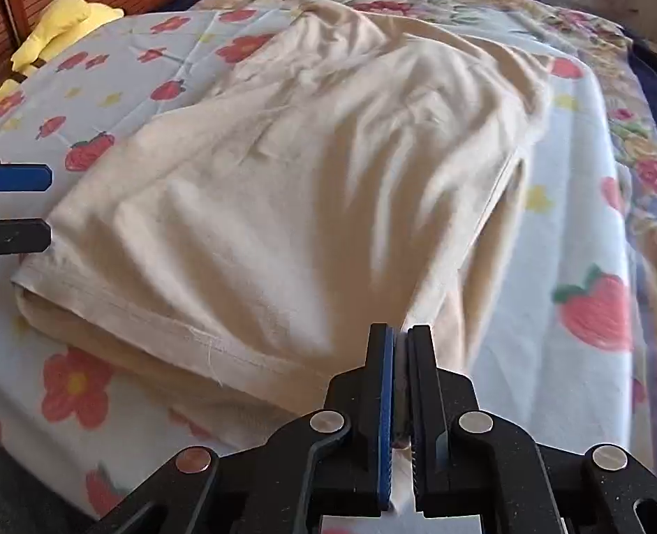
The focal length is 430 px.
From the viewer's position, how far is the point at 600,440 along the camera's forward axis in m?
0.153

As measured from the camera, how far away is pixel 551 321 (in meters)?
0.190

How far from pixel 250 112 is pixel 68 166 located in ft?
0.546

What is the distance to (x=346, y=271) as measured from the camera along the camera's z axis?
19.0 centimetres

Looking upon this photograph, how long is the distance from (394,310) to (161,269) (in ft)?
0.367

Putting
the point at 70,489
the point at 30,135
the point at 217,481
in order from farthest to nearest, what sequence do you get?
the point at 30,135
the point at 70,489
the point at 217,481

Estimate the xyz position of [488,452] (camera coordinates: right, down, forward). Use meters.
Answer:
(0.027, 0.034, 0.069)

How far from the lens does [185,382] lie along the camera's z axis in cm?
18.7

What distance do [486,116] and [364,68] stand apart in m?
0.102

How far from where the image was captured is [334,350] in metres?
0.166

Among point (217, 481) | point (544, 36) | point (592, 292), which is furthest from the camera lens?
point (544, 36)

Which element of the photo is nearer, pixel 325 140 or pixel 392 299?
pixel 392 299

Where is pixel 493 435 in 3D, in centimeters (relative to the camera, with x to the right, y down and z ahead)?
(2.9, 3.1, 7.1)

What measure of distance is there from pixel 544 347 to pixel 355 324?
0.302 feet

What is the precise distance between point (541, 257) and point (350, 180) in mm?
110

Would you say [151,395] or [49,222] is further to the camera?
[49,222]

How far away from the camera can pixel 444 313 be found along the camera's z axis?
0.570 ft

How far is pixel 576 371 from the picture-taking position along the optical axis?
0.174 m

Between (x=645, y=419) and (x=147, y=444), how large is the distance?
0.496m

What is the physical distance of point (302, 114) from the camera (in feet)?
0.863

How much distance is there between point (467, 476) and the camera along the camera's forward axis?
68mm

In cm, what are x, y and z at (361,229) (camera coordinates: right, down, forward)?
(1.5, -1.7, 19.9)

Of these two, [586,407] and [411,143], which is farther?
[411,143]
